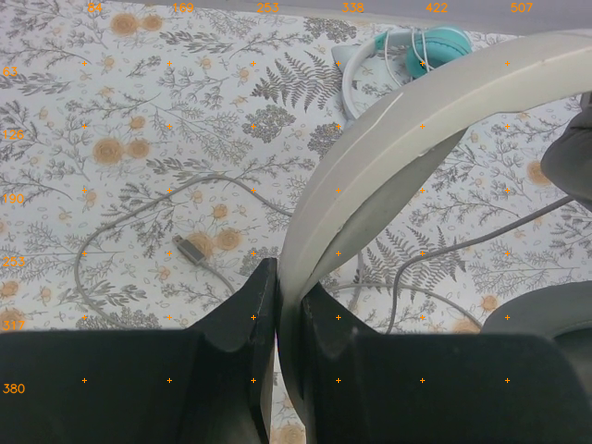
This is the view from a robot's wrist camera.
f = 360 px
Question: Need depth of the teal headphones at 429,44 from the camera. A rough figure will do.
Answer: I'd estimate 472 mm.

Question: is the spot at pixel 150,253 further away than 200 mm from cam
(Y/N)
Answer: Y

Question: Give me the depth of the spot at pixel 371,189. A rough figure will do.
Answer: Looks like 91 mm.

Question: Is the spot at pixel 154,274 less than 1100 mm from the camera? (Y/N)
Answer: Y

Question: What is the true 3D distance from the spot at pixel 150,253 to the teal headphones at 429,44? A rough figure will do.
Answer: Close to 454 mm.

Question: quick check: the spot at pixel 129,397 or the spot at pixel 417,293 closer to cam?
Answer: Closer: the spot at pixel 129,397

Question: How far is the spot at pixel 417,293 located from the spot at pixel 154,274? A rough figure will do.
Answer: It comes to 339 mm.

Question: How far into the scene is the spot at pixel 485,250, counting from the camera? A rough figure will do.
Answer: 491 mm, roughly.

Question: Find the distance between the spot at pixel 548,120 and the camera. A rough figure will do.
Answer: About 541 mm from the camera.

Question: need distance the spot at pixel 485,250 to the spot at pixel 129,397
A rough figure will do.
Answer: Straight line: 541 mm.

